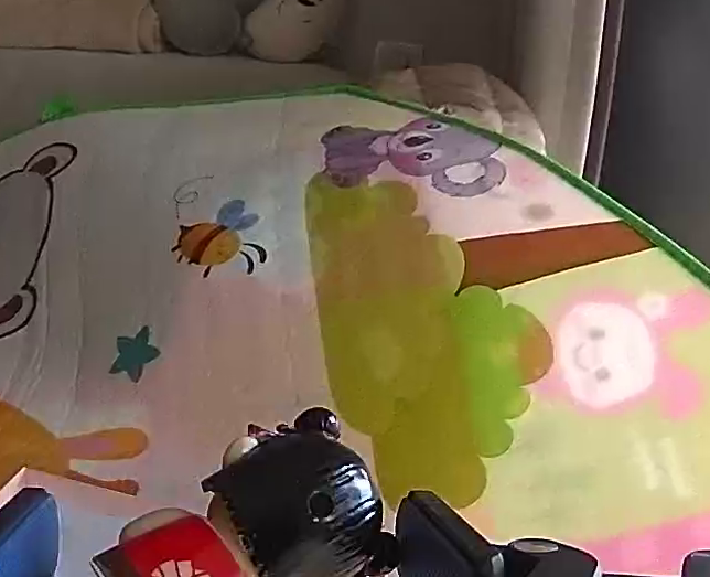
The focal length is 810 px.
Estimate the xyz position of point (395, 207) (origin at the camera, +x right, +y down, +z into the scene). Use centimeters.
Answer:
(3.0, -5.9, 60.4)

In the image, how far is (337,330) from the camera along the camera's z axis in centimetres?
56.2

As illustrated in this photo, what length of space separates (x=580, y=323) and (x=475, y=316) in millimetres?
70

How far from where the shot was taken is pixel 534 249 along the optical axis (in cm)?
56.2

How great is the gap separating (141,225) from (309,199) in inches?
5.71

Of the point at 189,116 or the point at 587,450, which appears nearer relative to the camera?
the point at 587,450

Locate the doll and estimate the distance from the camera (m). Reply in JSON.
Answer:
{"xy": [269, 558], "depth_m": 0.127}

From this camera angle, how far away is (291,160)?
2.221ft

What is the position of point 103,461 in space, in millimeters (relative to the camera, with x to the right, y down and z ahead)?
(-170, 119, 537)

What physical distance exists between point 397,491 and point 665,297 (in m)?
0.22

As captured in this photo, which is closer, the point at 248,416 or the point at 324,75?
the point at 248,416

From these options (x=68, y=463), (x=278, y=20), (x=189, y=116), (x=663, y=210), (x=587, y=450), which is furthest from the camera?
(x=278, y=20)

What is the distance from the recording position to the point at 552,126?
2.815ft

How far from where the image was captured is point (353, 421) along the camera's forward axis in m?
0.53

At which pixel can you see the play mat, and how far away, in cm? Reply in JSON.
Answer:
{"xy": [104, 271], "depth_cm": 65.8}

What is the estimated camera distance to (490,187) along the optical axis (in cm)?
60.3

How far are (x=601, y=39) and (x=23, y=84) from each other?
2.873 ft

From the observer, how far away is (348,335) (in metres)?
0.56

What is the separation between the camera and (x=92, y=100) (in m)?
1.21
